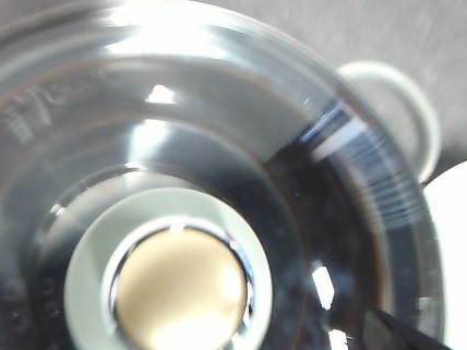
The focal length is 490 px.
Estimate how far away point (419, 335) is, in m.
0.096
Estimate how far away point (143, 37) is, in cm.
21.9
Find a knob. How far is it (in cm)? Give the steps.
Location: (178, 291)
Opposite edges: (131, 341), (230, 251)
Size in pixels = sqrt((230 - 131)^2 + (341 - 251)^2) = 134 px
Physical size: about 3.9 cm
Depth = focal length * physical size / size in pixels = 490 * 3.9 / 134 = 14.3 cm
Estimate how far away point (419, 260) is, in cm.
22.0
